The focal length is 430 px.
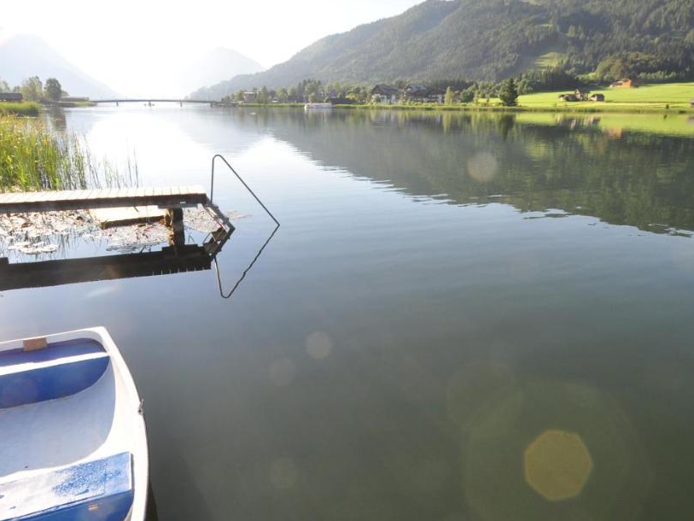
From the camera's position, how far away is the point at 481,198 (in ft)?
77.8

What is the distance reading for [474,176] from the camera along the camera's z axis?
29663mm

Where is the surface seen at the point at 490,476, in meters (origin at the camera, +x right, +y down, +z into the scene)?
(2.09, 3.15, 6.66)

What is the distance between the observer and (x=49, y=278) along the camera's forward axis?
1277 centimetres

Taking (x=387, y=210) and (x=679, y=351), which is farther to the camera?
(x=387, y=210)

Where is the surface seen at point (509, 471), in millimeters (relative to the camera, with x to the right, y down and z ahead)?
(2408, 3132, 6771)

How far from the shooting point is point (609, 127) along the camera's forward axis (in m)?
69.5

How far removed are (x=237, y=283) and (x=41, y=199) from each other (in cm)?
809

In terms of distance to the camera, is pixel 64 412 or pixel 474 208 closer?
pixel 64 412

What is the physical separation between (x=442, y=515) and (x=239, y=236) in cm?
1298

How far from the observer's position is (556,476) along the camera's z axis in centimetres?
679

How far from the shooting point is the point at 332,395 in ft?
26.8

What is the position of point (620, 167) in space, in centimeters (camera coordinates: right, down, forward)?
(2084, -727, 3322)

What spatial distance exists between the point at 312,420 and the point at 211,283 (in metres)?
6.49

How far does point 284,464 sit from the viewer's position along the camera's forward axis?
6.68 meters

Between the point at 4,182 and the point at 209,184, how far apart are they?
414 inches

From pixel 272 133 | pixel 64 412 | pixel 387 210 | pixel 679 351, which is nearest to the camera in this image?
pixel 64 412

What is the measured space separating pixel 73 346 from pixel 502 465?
7156mm

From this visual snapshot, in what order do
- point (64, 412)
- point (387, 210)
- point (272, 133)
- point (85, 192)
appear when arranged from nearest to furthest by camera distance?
1. point (64, 412)
2. point (85, 192)
3. point (387, 210)
4. point (272, 133)

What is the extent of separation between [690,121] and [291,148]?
78824 mm

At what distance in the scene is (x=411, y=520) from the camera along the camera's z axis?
19.5 feet

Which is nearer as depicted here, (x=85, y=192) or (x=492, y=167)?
(x=85, y=192)

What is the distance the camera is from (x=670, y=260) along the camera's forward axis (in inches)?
604
